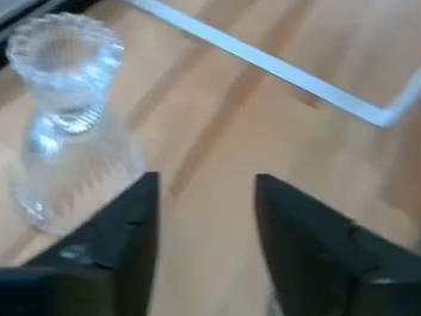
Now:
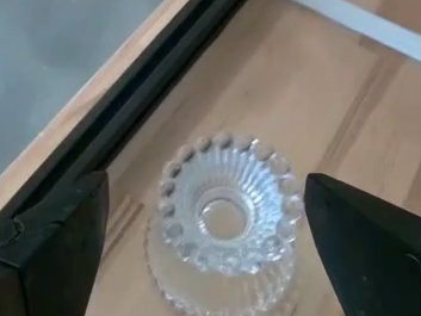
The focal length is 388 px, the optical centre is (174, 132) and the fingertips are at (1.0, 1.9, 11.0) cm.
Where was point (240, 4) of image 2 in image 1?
[89, 3]
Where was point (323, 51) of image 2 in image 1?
[152, 37]
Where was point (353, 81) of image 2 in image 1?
[172, 55]
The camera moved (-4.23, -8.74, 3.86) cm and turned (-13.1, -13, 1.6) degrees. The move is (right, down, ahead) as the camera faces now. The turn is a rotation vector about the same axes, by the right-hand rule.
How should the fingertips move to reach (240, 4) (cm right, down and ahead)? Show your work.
In image 1: (89, 3)
Lens distortion: small
Without the rotation = (89, 3) rotated by (13.1, 13, -1.6) degrees = (169, -99)
Parallax in y = -99 - 4 = -103 px
Pixels from centre = -99 - 132 = -231 px
Depth = (focal length × move down - pixels from centre × move ahead) / parallax = (388 × (-8.74) - (-231) × 3.86) / (-103) = (-3391.12 - (-891.66)) / (-103) = -2499.46 / (-103) = 24.3 cm
Right of the camera = (x - centre x) × depth / focal length = (240 - 174) × 24.3 / 388 = 4.1 cm
Down from the camera = (y - centre y) × depth / focal length = (4 - 132) × 24.3 / 388 = -8.0 cm
From the fingertips = (right, down, depth) - fingertips = (4.1, -8.0, 24.3) - (1.0, 1.9, 11.0) = (3.1, -9.9, 13.3) cm
Would the fingertips close on that exact spot? no
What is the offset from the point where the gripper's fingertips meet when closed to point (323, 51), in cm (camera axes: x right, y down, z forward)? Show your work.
In image 1: (152, 37)
Lens distortion: small
Without the rotation = (152, 37) rotated by (13.1, 13, -1.6) degrees = (239, -67)
Parallax in y = -67 - 51 = -118 px
Pixels from centre = -67 - 132 = -199 px
Depth = (focal length × move down - pixels from centre × move ahead) / parallax = (388 × (-8.74) - (-199) × 3.86) / (-118) = (-3391.12 - (-768.14)) / (-118) = -2622.98 / (-118) = 22.2 cm
Right of the camera = (x - centre x) × depth / focal length = (323 - 174) × 22.2 / 388 = 8.5 cm
Down from the camera = (y - centre y) × depth / focal length = (51 - 132) × 22.2 / 388 = -4.6 cm
From the fingertips = (right, down, depth) - fingertips = (8.5, -4.6, 22.2) - (1.0, 1.9, 11.0) = (7.5, -6.5, 11.2) cm
Would the fingertips close on that exact spot? no
